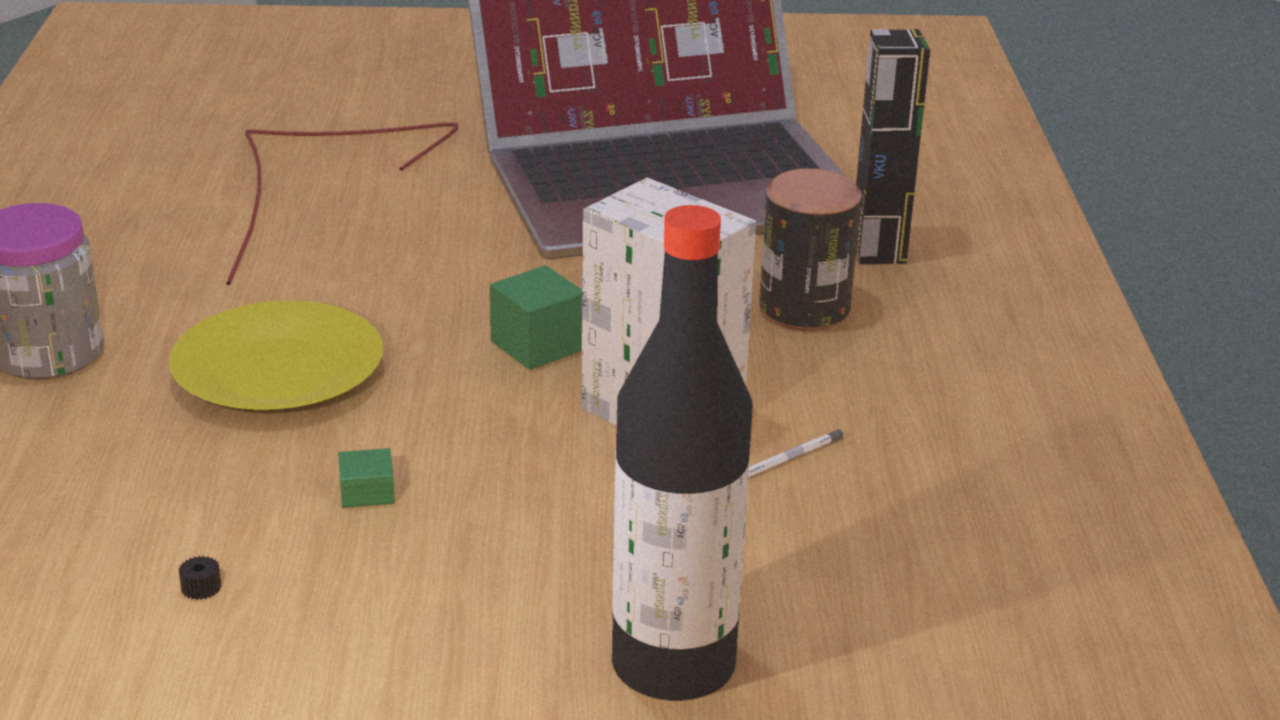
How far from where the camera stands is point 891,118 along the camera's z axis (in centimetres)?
150.6

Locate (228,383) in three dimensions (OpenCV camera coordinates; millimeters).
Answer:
(-305, 17, 1385)

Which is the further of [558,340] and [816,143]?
[816,143]

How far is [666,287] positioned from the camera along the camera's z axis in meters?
0.994

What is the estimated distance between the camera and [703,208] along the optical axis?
990 mm

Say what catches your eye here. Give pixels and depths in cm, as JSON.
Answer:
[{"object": "block", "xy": [536, 316], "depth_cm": 139.6}]

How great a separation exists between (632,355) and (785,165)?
45.4 centimetres

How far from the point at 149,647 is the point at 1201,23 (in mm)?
3536

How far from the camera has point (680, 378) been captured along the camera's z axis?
1.004m

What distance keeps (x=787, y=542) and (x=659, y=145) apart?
1.963 feet

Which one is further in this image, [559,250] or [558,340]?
[559,250]

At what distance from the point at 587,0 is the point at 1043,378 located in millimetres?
598

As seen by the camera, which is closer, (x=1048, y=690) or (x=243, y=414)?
(x=1048, y=690)

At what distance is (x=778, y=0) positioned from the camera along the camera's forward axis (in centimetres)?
180.1

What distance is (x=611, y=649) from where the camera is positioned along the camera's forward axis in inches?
45.01

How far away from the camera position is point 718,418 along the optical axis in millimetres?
1011

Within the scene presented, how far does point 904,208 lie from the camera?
61.03 inches

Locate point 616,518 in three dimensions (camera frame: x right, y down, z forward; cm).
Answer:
(-1.3, 9.1, 107.0)
